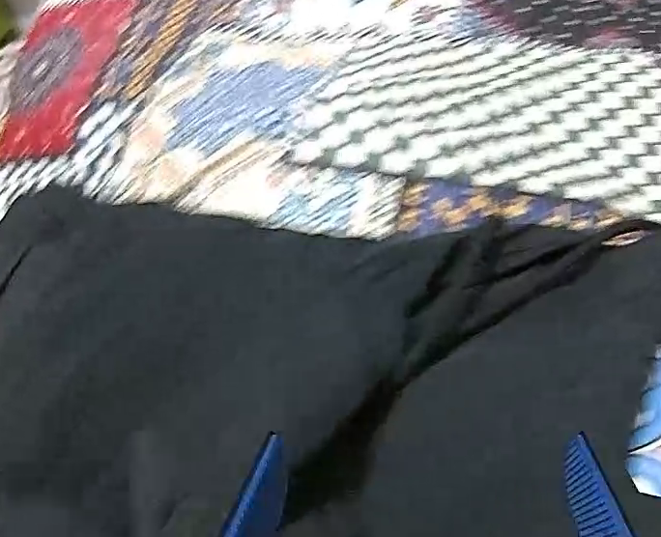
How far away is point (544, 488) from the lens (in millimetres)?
207

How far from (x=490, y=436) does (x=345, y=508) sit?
0.07 meters

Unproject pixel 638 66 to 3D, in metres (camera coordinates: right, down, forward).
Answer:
(0.245, -0.170, 0.419)

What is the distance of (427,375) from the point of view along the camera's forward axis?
0.27 m

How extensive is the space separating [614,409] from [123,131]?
1.399 feet

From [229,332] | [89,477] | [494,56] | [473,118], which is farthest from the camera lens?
[494,56]

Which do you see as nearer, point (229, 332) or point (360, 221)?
point (229, 332)

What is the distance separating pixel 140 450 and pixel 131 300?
9.4 cm

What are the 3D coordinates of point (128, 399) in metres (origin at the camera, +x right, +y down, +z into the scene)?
(-0.109, 0.068, 0.299)

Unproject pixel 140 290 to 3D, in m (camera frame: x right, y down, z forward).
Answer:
(-0.112, 0.012, 0.338)

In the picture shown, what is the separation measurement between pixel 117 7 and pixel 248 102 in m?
0.27

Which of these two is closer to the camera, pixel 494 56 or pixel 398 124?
pixel 398 124

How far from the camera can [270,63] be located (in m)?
0.47

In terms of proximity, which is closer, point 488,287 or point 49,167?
point 488,287

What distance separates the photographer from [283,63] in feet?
1.52

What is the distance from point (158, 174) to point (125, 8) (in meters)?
0.28

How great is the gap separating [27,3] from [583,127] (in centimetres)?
168.9

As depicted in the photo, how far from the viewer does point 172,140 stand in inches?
16.60

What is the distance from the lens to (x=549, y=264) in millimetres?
291

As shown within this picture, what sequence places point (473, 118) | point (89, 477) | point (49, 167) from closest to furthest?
point (89, 477) < point (473, 118) < point (49, 167)

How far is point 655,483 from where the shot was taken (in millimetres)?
185

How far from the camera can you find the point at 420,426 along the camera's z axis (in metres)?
0.25

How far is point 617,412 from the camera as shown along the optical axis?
0.22 m
